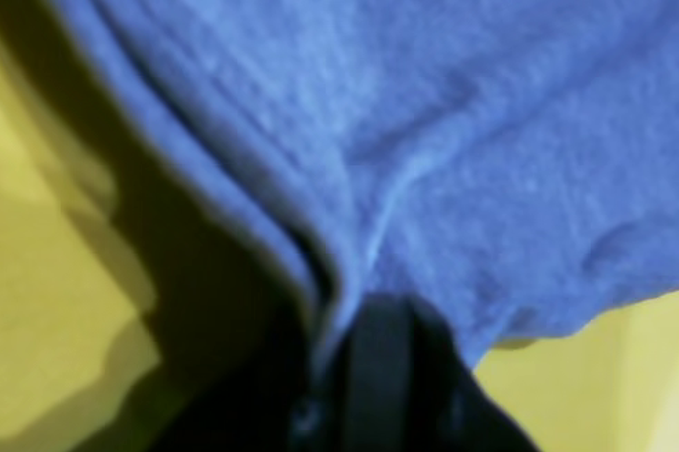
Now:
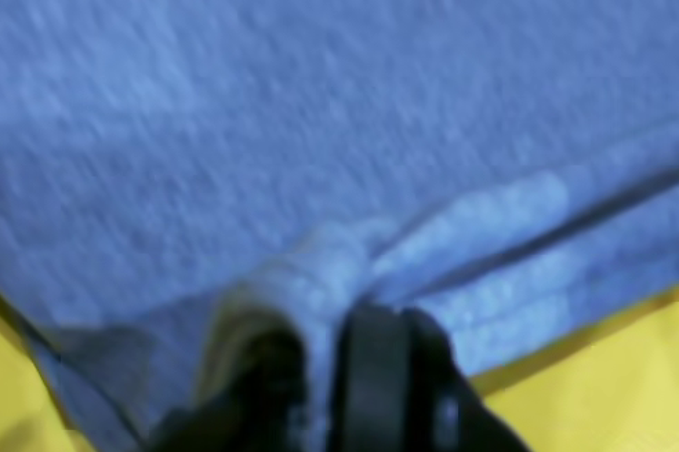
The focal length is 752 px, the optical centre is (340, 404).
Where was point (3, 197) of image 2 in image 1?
out of view
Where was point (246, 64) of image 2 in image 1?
out of view
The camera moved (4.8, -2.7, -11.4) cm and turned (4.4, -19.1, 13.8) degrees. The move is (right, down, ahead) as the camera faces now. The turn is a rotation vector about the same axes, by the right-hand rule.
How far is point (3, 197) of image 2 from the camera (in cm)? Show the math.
Match in image 1: out of view, so can't triangulate
Depth by eye ≈ 20.0 cm
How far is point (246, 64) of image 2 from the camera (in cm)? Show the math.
Match in image 1: out of view, so can't triangulate
Depth by eye ≈ 23.5 cm
